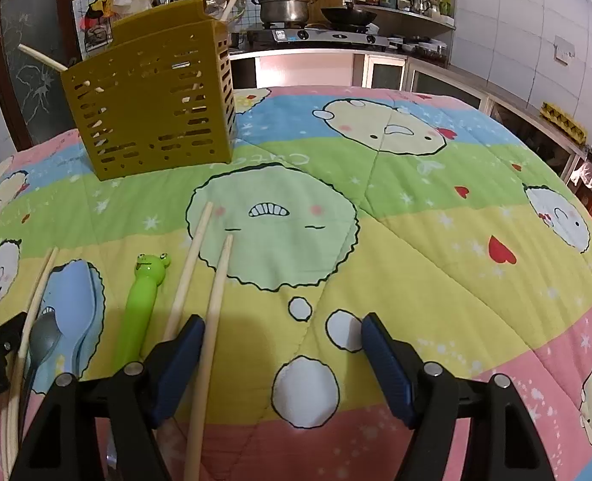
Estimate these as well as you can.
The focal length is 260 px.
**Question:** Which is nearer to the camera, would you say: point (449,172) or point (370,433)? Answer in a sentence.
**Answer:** Of point (370,433) and point (449,172), the one nearer the lens is point (370,433).

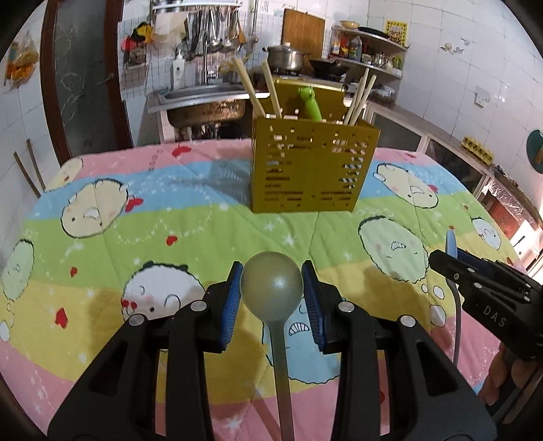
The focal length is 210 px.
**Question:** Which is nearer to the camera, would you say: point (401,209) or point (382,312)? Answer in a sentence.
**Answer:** Of point (382,312) and point (401,209), the one nearer the lens is point (382,312).

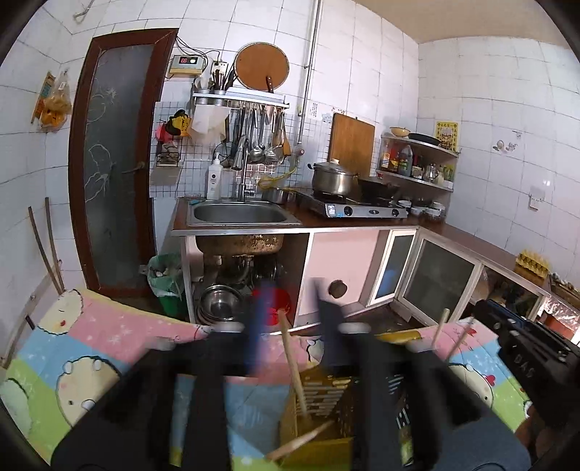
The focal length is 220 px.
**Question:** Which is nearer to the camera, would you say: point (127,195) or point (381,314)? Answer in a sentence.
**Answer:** Of point (381,314) and point (127,195), the one nearer the lens is point (127,195).

